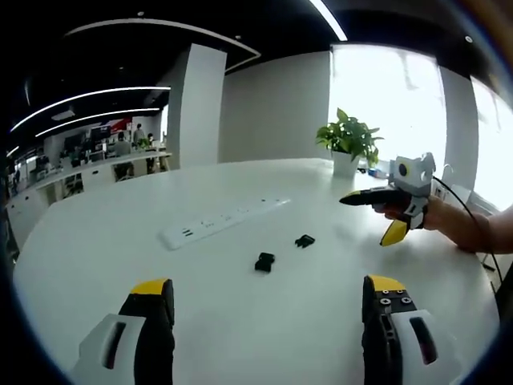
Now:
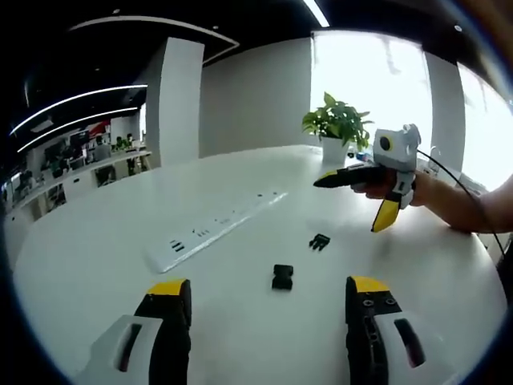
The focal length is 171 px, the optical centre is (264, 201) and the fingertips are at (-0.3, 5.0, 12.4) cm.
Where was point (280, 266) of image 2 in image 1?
[266, 254]
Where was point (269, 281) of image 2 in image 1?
[253, 264]
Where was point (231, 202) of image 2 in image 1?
[237, 203]
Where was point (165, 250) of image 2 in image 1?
[176, 234]
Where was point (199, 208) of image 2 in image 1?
[209, 206]
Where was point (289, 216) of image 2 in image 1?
[288, 220]
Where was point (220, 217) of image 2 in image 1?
[225, 214]
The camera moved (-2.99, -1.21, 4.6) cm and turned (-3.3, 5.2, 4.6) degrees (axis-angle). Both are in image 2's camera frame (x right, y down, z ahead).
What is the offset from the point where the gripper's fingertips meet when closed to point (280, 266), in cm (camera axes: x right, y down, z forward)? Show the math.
Match in image 1: (266, 254)
Lens distortion: small
With the camera's turn undone = (266, 254) rotated by (3.3, -5.2, -4.6) degrees = (254, 244)
Shift in x = 254 − 280 = -26 px
Pixels from centre = 254 − 264 = -10 px
Depth = (focal length × move right − pixels from centre × move ahead) / shift = (171 × (-2.99) − (-10) × 4.6) / (-26) = (-511.29 − (-46)) / (-26) = -465.29 / (-26) = 17.9 cm
Right of the camera ≈ 1.8 cm
Down from the camera ≈ 7.2 cm
From the fingertips = (right, down, depth) − fingertips = (1.8, 7.2, 17.9) − (-0.3, 5.0, 12.4) = (2.1, 2.2, 5.5) cm
Between the fingers? no
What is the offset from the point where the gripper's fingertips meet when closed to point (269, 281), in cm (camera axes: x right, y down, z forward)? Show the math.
Match in image 1: (253, 264)
Lens distortion: small
With the camera's turn undone = (253, 264) rotated by (3.3, -5.2, -4.6) degrees = (242, 255)
Shift in x = 242 − 269 = -27 px
Pixels from centre = 242 − 264 = -22 px
Depth = (focal length × move right − pixels from centre × move ahead) / shift = (171 × (-2.99) − (-22) × 4.6) / (-27) = (-511.29 − (-101.2)) / (-27) = -410.09 / (-27) = 15.2 cm
Right of the camera ≈ 0.5 cm
Down from the camera ≈ 7.7 cm
From the fingertips = (right, down, depth) − fingertips = (0.5, 7.7, 15.2) − (-0.3, 5.0, 12.4) = (0.8, 2.7, 2.8) cm
Between the fingers? no
